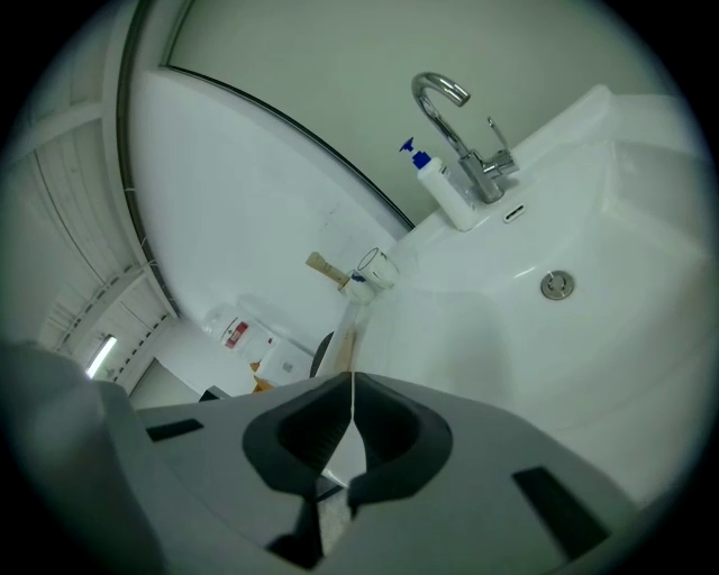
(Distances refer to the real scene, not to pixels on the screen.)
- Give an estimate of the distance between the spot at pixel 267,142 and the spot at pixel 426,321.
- roughly 61.9 cm
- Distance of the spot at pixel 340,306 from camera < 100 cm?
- yes
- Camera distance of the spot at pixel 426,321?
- roughly 33.7 cm
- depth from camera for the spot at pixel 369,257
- roughly 43.1 cm
